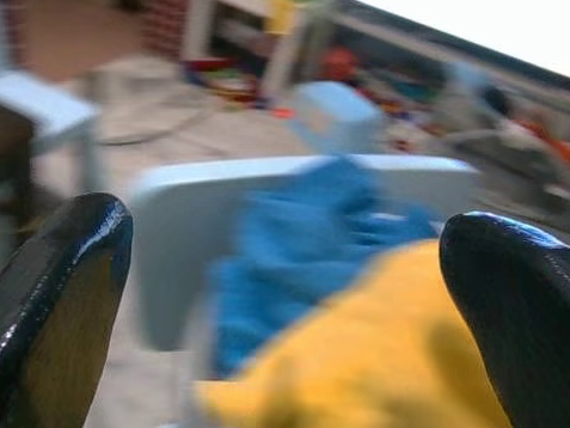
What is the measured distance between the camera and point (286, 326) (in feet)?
0.96

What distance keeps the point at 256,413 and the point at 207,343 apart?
0.09 m

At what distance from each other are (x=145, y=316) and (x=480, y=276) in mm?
351

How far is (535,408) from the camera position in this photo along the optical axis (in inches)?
3.03

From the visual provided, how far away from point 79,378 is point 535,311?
0.233 feet

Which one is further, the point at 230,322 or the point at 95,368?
the point at 230,322

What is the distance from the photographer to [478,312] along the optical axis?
93 mm

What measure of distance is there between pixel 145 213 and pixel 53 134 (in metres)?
0.67

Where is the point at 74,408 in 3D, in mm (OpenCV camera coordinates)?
(-33, 30, 74)

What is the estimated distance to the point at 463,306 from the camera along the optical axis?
0.329ft

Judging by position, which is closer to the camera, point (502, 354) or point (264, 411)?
point (502, 354)

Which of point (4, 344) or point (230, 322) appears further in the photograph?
point (230, 322)

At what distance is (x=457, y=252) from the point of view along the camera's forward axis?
3.93 inches

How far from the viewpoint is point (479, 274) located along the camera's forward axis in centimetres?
9.2

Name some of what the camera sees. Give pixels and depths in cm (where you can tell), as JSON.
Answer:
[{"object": "yellow garment", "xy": [399, 389]}, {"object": "blue garment", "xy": [317, 232], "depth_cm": 34.3}, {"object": "small pale-blue chair", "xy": [172, 220], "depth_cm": 37.0}]

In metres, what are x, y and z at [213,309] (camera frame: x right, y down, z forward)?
(-0.048, 0.063, 0.319)

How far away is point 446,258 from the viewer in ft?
0.34

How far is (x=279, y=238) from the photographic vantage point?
345mm
